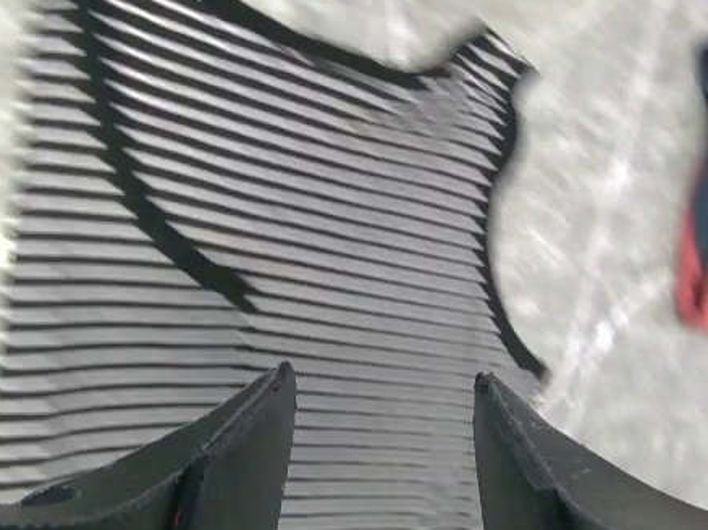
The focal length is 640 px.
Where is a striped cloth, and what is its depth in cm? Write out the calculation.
Pixel: (251, 196)
Endpoints: (5, 282), (518, 340)
Size in the image = √((518 - 5)² + (340 - 282)²) = 516 px
Actual size ≈ 28.3 cm
Distance = focal length × actual size / size in the image = 640 × 28.3 / 516 = 35.1 cm
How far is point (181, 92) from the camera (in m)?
0.30
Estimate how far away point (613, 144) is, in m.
0.45
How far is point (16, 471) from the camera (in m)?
0.27
